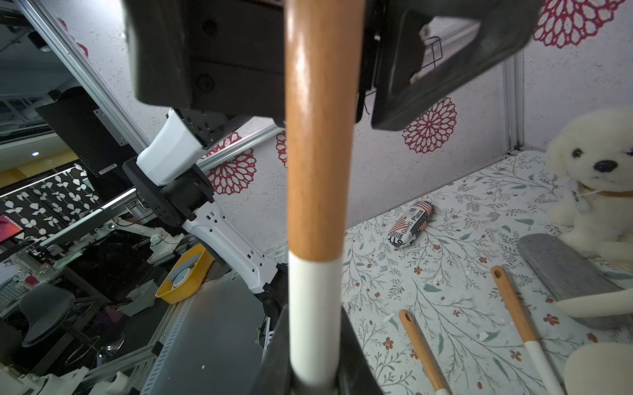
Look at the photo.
Longest side of the striped packet — how long (centimetres)? 16
What's the z-distance of the striped packet from the camera (centimetres)? 57
Distance from the striped packet @ column 411, row 222 to the grey slab @ column 565, row 273 (centimetres)? 27
How much distance separates the camera from the grey slab (centimetres)? 35
